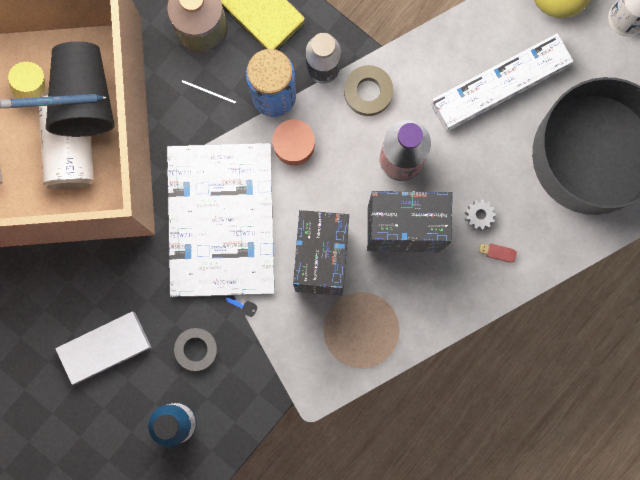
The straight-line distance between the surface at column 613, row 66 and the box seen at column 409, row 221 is 0.40m.
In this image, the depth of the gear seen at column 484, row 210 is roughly 1.75m.
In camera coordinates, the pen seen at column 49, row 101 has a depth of 1.61m.
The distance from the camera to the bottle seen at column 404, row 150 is 1.62m.
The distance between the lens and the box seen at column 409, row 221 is 1.62m.
